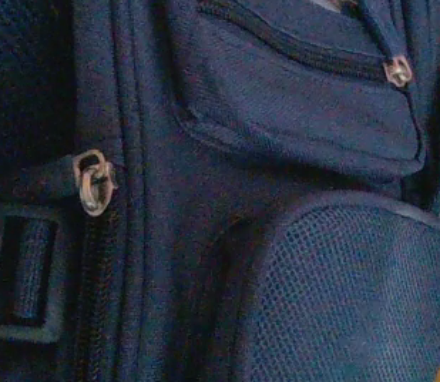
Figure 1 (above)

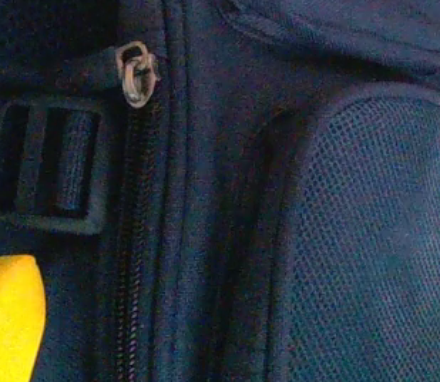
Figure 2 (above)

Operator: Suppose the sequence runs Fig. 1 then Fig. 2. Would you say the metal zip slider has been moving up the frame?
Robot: Yes.
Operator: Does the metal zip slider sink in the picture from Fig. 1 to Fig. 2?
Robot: No.
